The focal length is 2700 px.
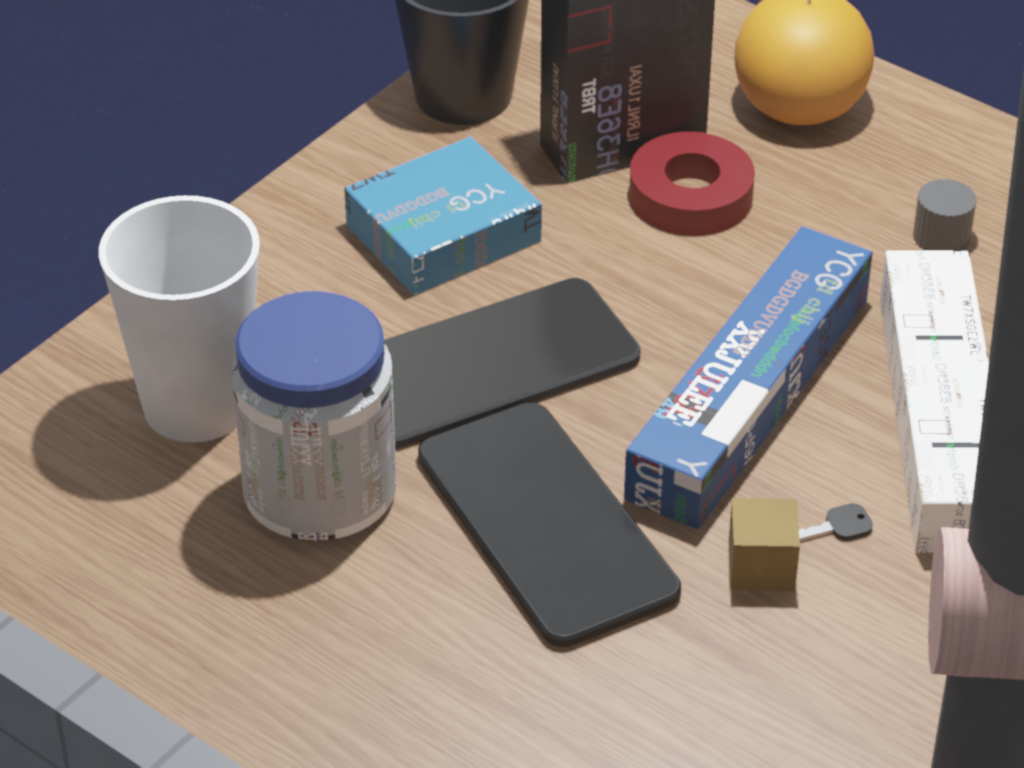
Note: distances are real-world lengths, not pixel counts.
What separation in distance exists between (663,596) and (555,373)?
0.167 metres

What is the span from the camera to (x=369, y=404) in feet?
4.259

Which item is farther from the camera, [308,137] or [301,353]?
[308,137]

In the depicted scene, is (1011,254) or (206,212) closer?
(1011,254)

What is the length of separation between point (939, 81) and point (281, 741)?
190.9 centimetres

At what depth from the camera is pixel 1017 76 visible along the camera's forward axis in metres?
3.011

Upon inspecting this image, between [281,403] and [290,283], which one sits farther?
[290,283]

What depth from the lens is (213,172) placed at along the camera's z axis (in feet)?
9.470

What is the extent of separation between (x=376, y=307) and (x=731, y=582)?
10.92 inches

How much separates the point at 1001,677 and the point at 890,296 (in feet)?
1.396

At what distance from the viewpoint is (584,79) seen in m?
1.512

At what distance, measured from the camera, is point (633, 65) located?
1519 millimetres

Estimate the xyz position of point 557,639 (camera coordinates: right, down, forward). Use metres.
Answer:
(0.022, 0.123, 1.296)

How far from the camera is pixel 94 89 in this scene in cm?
299.3

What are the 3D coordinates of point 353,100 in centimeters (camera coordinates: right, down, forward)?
(-17.5, -31.3, 297.9)

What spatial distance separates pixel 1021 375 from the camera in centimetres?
98.8

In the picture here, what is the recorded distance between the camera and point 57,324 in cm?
270.9
